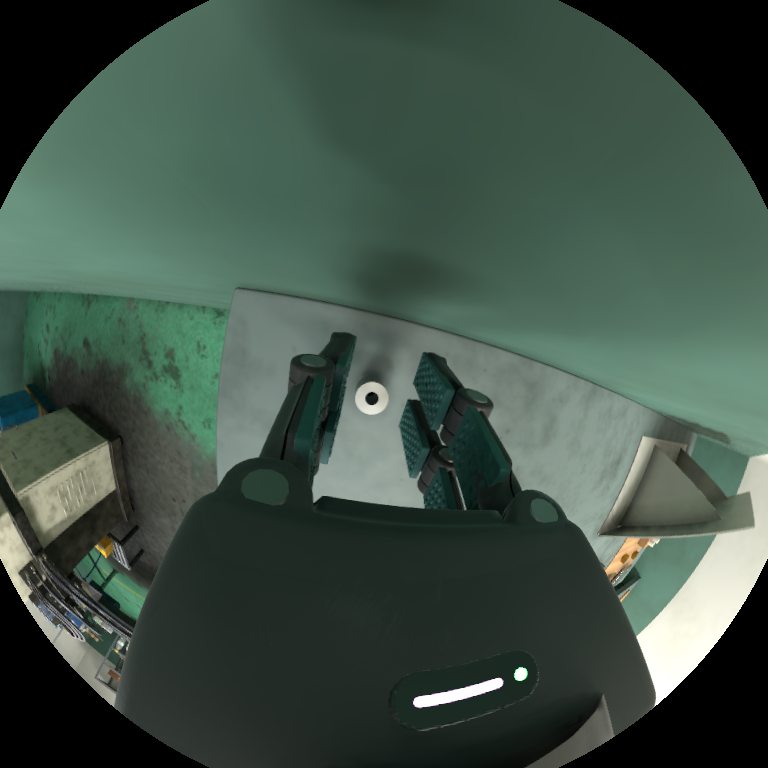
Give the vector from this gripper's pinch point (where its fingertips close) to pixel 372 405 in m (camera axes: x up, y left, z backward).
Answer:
(-0.006, 0.006, -0.039)

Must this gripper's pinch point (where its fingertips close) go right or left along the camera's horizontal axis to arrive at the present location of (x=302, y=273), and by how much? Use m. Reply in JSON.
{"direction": "left", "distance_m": 0.035}

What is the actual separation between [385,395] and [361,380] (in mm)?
26

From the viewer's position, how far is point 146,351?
89.8 cm

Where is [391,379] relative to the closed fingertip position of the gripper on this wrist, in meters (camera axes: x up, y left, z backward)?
(0.011, -0.008, -0.066)

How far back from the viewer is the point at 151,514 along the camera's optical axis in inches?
41.06

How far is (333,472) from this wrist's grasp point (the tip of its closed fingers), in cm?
10.8

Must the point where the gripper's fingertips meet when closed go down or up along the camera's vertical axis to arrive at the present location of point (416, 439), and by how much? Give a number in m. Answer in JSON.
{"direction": "down", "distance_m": 0.019}

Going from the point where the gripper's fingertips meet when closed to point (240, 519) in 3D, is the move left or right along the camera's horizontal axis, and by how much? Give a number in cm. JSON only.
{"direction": "left", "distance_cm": 1.7}

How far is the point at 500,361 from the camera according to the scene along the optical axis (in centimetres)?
20.3

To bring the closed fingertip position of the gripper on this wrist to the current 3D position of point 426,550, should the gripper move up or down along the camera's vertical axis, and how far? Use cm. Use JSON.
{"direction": "down", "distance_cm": 1.6}

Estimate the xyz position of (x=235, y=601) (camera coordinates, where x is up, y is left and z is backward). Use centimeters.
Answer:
(-2.4, 1.6, -1.7)

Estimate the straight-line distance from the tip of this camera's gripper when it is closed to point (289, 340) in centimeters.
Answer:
9.6

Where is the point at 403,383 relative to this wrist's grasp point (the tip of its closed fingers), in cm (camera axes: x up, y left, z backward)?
(0.8, -1.7, -6.8)

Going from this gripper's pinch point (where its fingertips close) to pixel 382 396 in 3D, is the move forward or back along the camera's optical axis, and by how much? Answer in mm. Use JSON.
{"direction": "forward", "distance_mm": 39}

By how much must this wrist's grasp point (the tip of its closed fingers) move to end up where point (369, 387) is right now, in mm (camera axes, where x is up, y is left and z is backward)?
(6, 8, -37)

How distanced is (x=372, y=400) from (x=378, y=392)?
1.6 centimetres

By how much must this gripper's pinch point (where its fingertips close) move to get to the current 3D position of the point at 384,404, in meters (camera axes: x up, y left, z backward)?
(-0.006, -0.002, -0.040)

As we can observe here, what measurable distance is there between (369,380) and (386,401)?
18 mm

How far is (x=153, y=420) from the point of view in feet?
3.150
